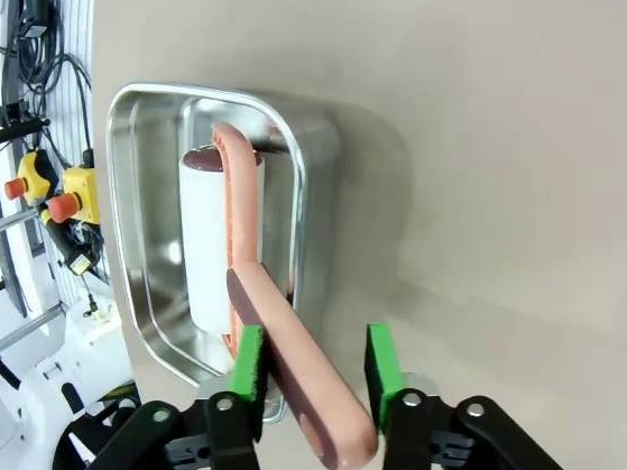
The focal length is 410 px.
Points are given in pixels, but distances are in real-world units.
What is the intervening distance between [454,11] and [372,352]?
14.1 centimetres

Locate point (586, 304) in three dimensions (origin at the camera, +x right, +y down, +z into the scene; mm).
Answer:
(128, 32, 160)

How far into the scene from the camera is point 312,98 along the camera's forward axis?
19.7 centimetres

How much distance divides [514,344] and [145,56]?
11.29 inches

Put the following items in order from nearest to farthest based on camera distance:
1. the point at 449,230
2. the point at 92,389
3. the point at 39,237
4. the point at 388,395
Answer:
the point at 388,395, the point at 449,230, the point at 92,389, the point at 39,237

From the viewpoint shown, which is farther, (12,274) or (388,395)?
(12,274)

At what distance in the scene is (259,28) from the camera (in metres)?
0.20

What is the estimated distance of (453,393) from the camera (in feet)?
0.70

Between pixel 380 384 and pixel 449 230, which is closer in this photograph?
pixel 380 384

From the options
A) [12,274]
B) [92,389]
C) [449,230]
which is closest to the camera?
[449,230]

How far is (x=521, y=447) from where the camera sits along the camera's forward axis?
81 mm

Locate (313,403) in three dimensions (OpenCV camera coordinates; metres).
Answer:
(0.000, 0.051, 0.116)

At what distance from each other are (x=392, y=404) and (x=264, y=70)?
174 millimetres

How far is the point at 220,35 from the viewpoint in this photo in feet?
0.69

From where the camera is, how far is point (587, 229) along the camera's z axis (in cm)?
15.0

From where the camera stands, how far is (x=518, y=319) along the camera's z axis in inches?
7.09

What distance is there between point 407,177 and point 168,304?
0.19m

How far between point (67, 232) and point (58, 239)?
21 mm

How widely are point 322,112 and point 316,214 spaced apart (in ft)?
0.17

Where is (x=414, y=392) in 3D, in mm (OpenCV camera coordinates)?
(28, 44, 106)

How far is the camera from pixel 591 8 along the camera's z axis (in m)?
0.12

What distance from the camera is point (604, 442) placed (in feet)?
0.56

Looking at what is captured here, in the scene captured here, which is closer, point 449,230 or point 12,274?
point 449,230
